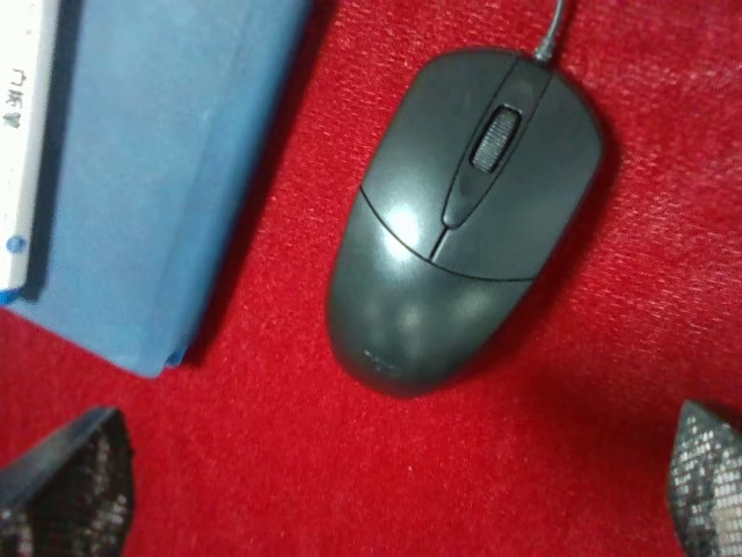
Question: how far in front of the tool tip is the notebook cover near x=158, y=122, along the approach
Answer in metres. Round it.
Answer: About 0.12 metres.

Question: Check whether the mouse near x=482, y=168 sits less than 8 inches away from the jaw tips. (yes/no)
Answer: yes

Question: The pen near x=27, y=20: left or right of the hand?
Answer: Left, as far as I can tell.

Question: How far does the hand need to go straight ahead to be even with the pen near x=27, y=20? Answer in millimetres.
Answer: Something like 122 millimetres.

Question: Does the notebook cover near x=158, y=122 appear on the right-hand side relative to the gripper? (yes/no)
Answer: no

